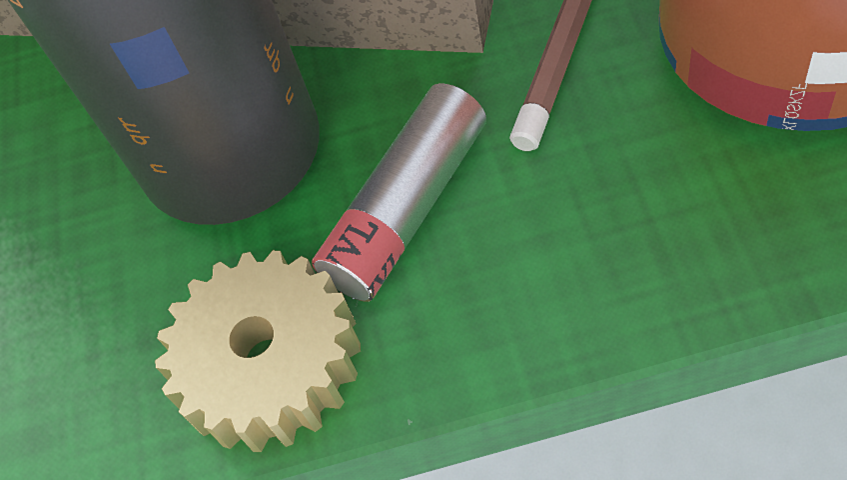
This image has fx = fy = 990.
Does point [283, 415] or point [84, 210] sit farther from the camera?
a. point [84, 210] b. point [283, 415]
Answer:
a.
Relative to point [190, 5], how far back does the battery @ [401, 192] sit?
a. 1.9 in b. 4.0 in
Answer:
a.
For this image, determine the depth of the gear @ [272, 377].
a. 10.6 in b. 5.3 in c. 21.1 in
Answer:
a.
